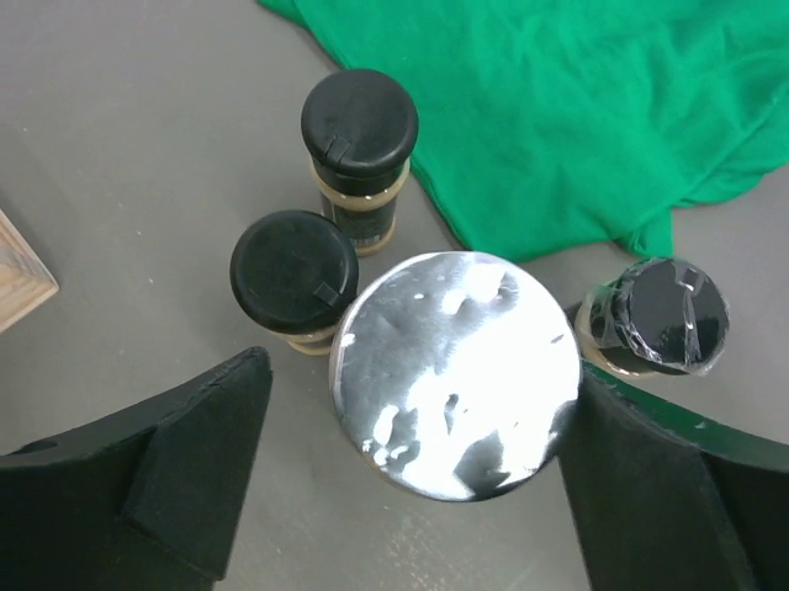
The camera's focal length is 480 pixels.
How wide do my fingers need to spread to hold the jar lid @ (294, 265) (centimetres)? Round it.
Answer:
about 4 cm
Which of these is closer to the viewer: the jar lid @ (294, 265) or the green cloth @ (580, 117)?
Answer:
the jar lid
